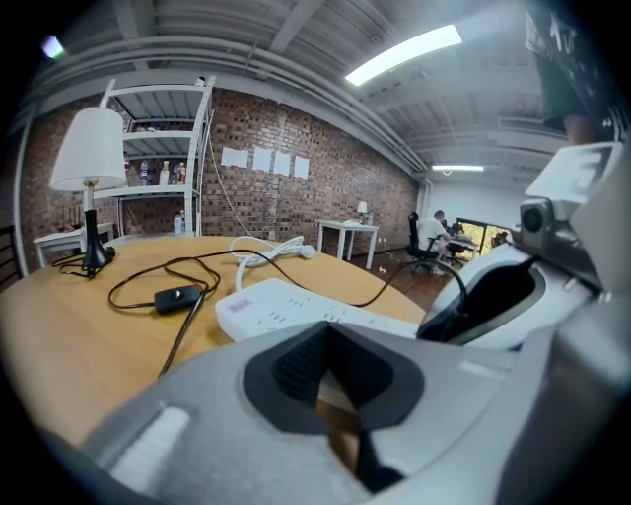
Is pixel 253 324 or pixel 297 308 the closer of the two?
pixel 253 324

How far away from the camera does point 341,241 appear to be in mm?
1757

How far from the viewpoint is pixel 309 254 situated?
1.219 feet

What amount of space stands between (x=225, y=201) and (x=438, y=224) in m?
2.909

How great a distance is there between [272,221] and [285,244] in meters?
1.466

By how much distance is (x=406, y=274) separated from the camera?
2.161 meters

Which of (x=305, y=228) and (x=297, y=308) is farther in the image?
(x=305, y=228)

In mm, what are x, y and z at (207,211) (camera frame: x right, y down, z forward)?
(-1144, -394, 1270)

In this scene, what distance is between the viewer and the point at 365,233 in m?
2.740

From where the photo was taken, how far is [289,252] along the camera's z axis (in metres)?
0.367

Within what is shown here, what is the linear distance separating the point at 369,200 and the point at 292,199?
1.522 meters

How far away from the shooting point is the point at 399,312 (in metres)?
0.181

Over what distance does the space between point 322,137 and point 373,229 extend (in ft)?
4.823

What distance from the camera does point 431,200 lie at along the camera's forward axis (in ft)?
11.338

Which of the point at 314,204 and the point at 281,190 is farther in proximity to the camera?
the point at 314,204

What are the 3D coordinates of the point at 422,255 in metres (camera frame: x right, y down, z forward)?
(1.664, 0.093, 2.128)

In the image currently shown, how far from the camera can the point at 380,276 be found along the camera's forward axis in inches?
78.94

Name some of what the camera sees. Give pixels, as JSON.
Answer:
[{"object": "inline switch", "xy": [176, 296]}, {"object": "white shade", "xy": [89, 158]}]
